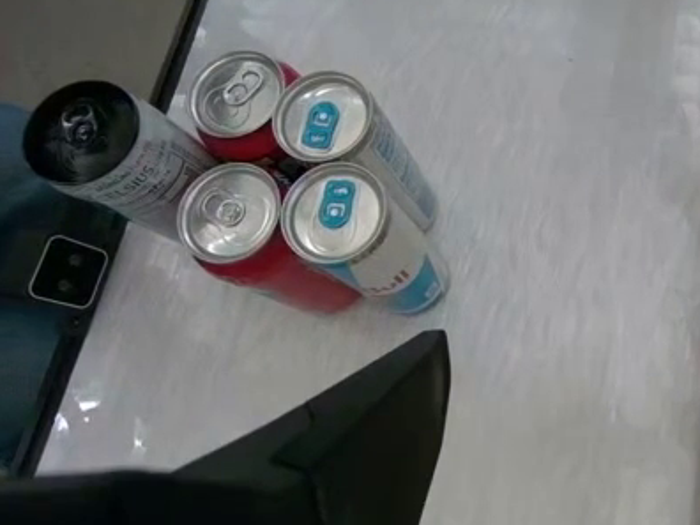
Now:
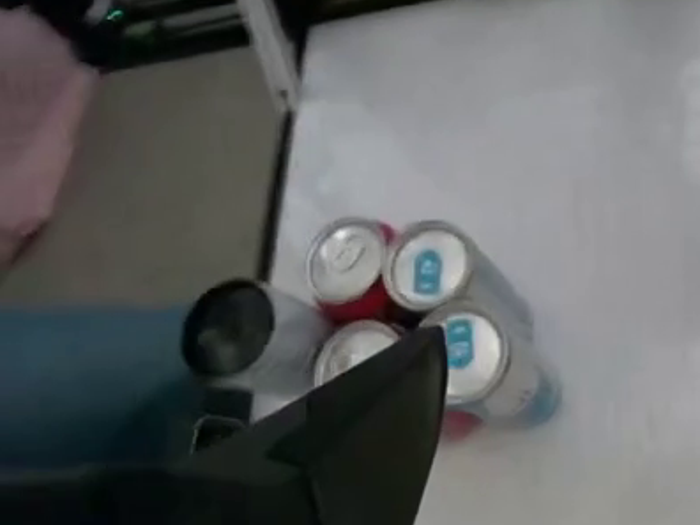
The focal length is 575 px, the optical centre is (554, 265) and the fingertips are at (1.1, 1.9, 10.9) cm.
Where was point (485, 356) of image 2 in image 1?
[361, 222]
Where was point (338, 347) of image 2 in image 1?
[213, 183]
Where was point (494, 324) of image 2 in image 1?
[378, 193]
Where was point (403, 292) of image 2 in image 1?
[291, 140]
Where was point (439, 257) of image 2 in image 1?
[337, 111]
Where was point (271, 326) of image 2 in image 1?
[133, 141]
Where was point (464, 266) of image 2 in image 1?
[361, 126]
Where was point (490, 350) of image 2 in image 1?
[368, 218]
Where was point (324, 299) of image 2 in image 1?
[205, 130]
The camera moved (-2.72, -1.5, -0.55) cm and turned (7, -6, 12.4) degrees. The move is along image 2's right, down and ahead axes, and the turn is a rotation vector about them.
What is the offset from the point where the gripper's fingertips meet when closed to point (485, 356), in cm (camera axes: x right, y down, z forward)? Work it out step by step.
In image 1: (361, 222)
Lens distortion: small
Corrected for the turn = (361, 222) rotated by (-7, 6, -12.4) degrees = (428, 327)
Parallax in x = 428 - 485 = -57 px
Pixels from centre = 428 - 554 = -126 px
Depth = (focal length × move right - pixels from centre × move ahead) / parallax = (575 × (-2.72) - (-126) × (-0.55)) / (-57) = (-1564 - 69.3) / (-57) = -1633.3 / (-57) = 28.7 cm
Right of the camera = (x - centre x) × depth / focal length = (485 - 554) × 28.7 / 575 = -3.4 cm
Down from the camera = (y - centre y) × depth / focal length = (356 - 265) × 28.7 / 575 = 4.5 cm
Offset = (right, down, depth) - fingertips = (-3.4, 4.5, 28.7) - (1.1, 1.9, 10.9) = (-4.5, 2.6, 17.8) cm
Between the fingers? no
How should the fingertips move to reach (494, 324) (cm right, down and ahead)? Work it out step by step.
In image 1: (378, 193)
Lens distortion: small
Corrected for the turn = (378, 193) rotated by (-7, 6, -12.4) degrees = (439, 296)
Parallax in x = 439 - 494 = -55 px
Pixels from centre = 439 - 554 = -115 px
Depth = (focal length × move right - pixels from centre × move ahead) / parallax = (575 × (-2.72) - (-115) × (-0.55)) / (-55) = (-1564 - 63.25) / (-55) = -1627.25 / (-55) = 29.6 cm
Right of the camera = (x - centre x) × depth / focal length = (494 - 554) × 29.6 / 575 = -3.1 cm
Down from the camera = (y - centre y) × depth / focal length = (324 - 265) × 29.6 / 575 = 3.0 cm
Offset = (right, down, depth) - fingertips = (-3.1, 3.0, 29.6) - (1.1, 1.9, 10.9) = (-4.2, 1.1, 18.7) cm
Between the fingers? no
